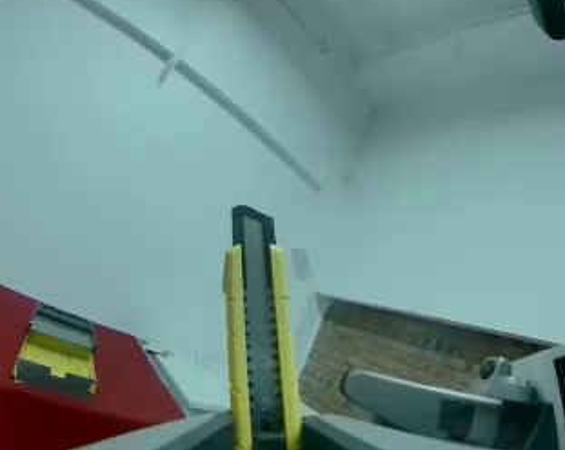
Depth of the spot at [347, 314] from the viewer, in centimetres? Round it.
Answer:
It's roughly 125 cm from the lens.
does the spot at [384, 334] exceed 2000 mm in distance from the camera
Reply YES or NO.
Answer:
NO
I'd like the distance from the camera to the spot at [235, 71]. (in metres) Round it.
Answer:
Looks like 0.94 m.
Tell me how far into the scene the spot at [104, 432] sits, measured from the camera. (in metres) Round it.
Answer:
It's about 0.32 m away.
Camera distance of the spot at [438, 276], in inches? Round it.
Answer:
It's roughly 40 in from the lens.
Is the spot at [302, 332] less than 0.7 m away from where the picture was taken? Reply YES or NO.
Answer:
NO
